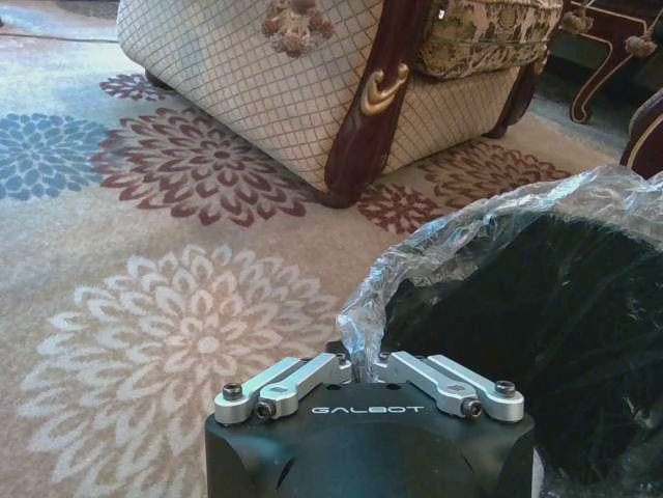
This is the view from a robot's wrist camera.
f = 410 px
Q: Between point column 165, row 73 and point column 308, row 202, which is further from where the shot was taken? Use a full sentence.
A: From the camera's viewpoint, the farther of point column 308, row 202 and point column 165, row 73 is point column 165, row 73.
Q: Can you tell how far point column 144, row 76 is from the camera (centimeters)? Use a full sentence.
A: Point column 144, row 76 sits 129.8 centimeters from the camera.
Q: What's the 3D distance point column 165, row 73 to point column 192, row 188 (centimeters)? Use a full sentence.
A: A straight line from point column 165, row 73 to point column 192, row 188 would be 43.0 centimeters long.
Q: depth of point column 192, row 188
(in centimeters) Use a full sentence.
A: The camera sees point column 192, row 188 at a depth of 88.7 centimeters.
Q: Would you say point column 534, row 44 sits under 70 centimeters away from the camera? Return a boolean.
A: False
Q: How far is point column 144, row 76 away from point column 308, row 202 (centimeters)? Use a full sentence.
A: The actual distance between point column 144, row 76 and point column 308, row 202 is close to 80.2 centimeters.
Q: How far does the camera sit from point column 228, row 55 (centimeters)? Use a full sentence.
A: The z-distance from the camera to point column 228, row 55 is 91.0 centimeters.
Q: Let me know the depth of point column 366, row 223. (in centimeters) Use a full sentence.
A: The range from the camera to point column 366, row 223 is 90.5 centimeters.
